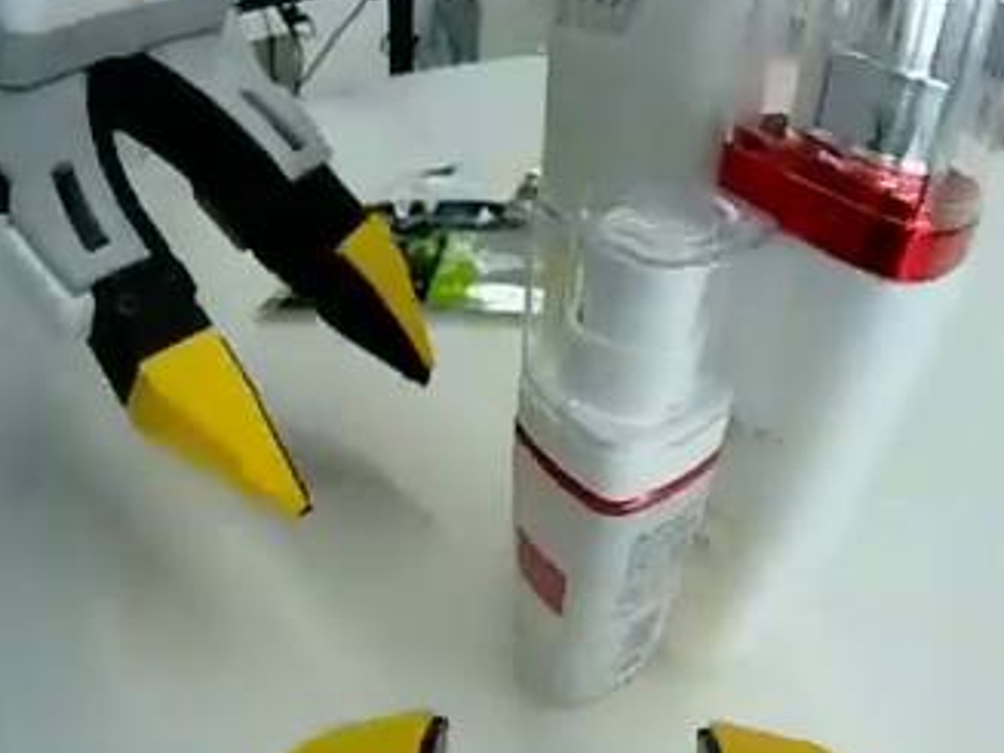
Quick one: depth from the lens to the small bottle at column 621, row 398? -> 8.8 cm
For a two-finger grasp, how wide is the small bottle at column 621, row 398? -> 3.1 cm
